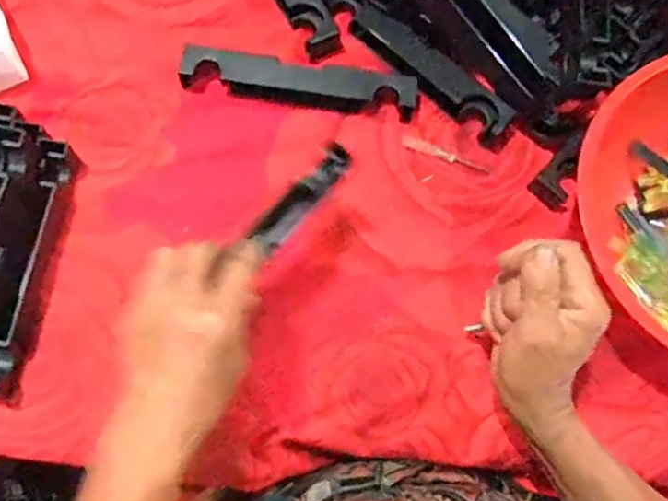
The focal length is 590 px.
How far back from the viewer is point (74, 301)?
0.443m

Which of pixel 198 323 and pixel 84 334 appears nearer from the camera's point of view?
pixel 198 323

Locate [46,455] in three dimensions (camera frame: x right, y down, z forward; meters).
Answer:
(-0.211, 0.151, 0.419)

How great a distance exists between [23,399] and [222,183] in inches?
8.63

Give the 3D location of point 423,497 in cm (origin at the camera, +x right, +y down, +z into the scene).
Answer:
(5.6, 16.0, 37.3)

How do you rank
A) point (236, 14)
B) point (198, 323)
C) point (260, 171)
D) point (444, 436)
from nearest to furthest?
point (198, 323), point (444, 436), point (260, 171), point (236, 14)

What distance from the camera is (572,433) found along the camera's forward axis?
369 millimetres

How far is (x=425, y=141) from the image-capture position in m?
0.503

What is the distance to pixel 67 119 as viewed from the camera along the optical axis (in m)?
0.487

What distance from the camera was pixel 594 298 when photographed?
36.1 cm

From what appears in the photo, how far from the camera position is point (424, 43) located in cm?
50.3

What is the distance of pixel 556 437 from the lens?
36.9 centimetres

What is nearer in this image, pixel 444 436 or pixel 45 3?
pixel 444 436

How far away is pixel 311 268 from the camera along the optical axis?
0.464m

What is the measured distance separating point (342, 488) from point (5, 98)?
1.348ft

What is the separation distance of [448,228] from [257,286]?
0.520ft

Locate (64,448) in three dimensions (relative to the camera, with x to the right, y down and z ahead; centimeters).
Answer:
(-20.0, 14.8, 42.4)

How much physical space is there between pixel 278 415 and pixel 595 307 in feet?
0.750

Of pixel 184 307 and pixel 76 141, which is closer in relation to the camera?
pixel 184 307

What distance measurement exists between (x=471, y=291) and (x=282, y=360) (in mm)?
157

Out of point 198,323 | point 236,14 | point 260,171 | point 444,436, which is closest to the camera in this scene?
point 198,323

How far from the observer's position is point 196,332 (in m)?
0.325

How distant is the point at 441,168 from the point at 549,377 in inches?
8.05
